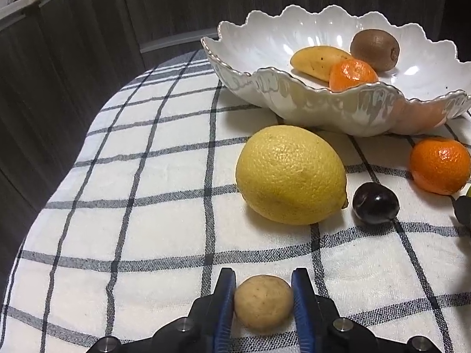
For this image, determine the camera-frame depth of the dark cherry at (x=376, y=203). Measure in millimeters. approx. 139 mm
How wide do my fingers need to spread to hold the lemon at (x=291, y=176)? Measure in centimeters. approx. 5.8 cm
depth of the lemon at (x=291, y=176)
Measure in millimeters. approx. 124 mm
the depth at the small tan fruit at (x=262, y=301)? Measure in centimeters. approx. 10.0 cm
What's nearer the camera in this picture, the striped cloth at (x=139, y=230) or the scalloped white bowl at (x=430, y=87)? the striped cloth
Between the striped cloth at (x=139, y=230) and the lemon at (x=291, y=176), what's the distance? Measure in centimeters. approx. 10.9 cm
